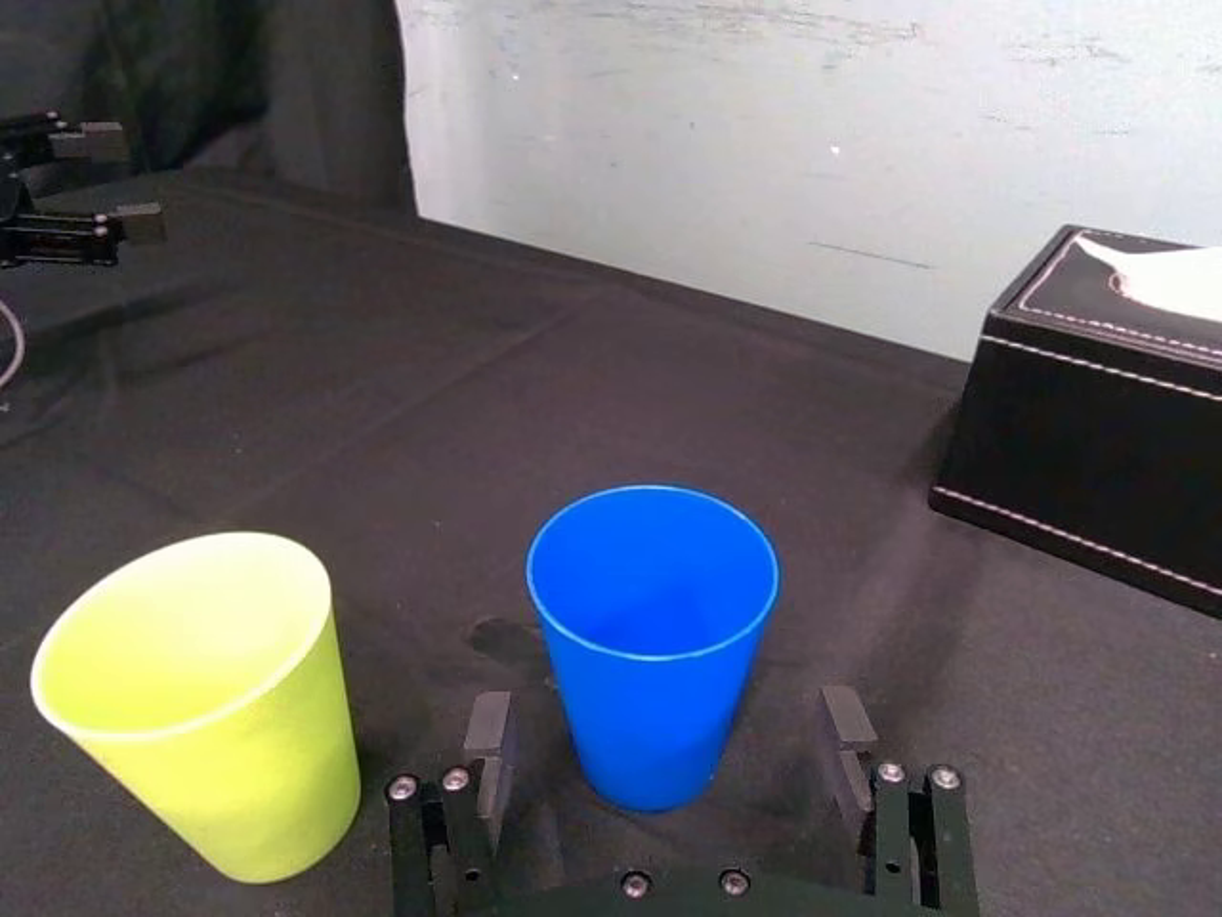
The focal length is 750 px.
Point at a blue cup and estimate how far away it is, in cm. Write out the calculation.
Position in the image: (655, 629)
Endpoints: (626, 485), (712, 780)
Size in pixels = √((712 − 626)² + (780 − 485)²) = 307 px
Physical size ≈ 9.2 cm
Distance = focal length × physical size / size in pixels = 750 × 9.2 / 307 = 22.5 cm
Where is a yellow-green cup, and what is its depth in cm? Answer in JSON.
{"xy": [199, 696], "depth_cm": 21.0}
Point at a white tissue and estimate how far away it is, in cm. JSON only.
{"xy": [1165, 279], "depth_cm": 29.0}
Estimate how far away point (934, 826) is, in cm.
14.3
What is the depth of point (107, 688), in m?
0.182
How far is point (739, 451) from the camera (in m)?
0.374
